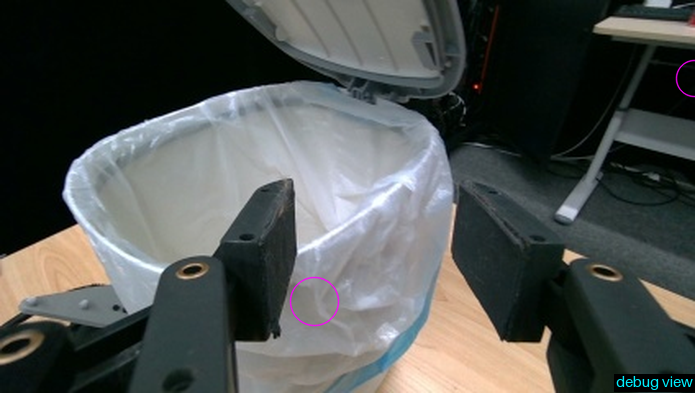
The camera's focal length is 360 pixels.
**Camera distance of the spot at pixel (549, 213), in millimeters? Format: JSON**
{"result_mm": 1486}

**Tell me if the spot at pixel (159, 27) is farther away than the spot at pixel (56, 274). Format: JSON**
{"result": true}

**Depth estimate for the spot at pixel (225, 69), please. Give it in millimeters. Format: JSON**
{"result_mm": 1122}

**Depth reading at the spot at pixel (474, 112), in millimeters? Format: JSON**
{"result_mm": 1918}

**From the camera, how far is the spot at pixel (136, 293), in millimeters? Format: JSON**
{"result_mm": 145}

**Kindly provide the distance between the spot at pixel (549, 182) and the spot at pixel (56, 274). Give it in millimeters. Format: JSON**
{"result_mm": 1804}

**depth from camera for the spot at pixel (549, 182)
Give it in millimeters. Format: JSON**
{"result_mm": 1666}

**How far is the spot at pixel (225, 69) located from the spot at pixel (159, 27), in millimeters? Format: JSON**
{"result_mm": 217}

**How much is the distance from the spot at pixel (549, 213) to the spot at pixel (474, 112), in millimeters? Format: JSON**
{"result_mm": 700}

